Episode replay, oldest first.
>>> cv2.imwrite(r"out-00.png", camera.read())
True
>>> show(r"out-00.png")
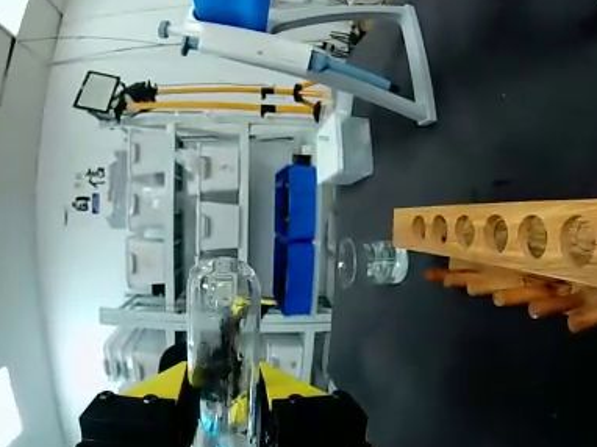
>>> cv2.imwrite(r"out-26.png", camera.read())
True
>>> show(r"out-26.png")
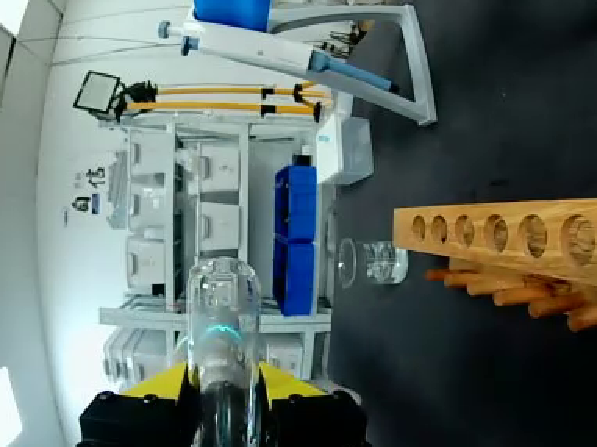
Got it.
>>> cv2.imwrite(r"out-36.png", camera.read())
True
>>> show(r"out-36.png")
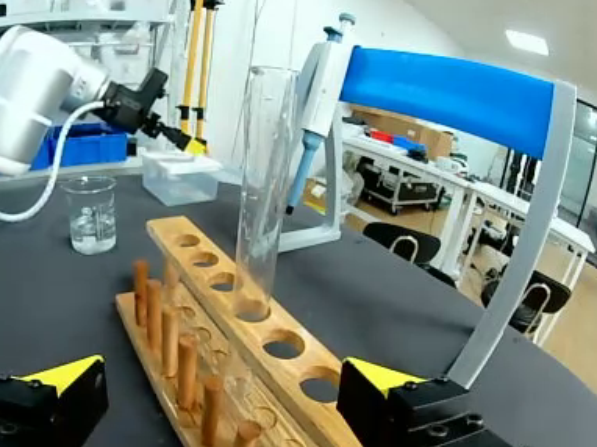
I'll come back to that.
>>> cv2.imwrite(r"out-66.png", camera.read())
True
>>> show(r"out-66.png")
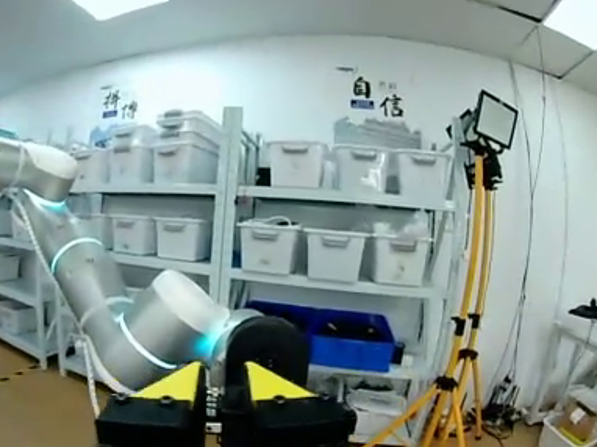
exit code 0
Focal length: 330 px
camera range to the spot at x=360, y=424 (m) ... 1.47
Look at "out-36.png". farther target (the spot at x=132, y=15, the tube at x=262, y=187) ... spot at x=132, y=15
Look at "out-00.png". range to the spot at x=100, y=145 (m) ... 2.14
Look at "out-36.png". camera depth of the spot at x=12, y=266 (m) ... 0.27
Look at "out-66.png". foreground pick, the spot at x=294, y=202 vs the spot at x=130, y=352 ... spot at x=130, y=352
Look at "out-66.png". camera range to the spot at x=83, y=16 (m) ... 1.67
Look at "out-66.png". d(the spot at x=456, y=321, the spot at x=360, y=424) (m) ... 0.71
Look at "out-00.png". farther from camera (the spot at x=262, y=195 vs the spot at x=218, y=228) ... spot at x=262, y=195
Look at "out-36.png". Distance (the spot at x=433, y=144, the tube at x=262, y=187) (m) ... 3.47
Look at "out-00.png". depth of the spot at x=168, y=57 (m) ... 2.23
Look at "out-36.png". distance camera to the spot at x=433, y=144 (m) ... 3.19
